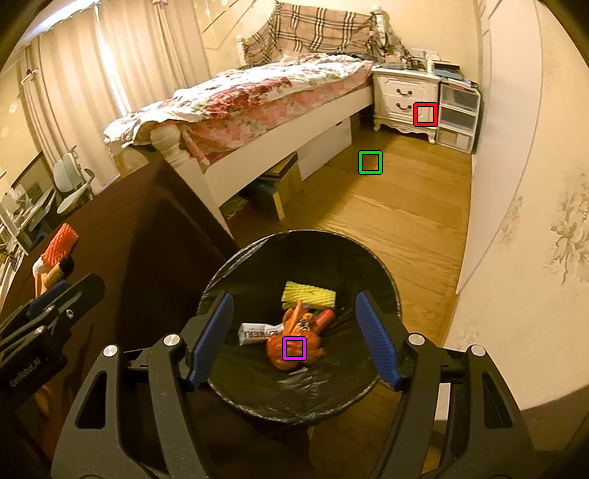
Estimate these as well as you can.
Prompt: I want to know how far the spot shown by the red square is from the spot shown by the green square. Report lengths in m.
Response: Approximately 0.655 meters.

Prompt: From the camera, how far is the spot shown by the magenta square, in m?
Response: Approximately 0.280 meters.

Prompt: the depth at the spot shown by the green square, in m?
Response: Approximately 1.313 meters.

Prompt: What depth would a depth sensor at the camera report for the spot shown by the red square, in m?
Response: Approximately 1.288 meters.

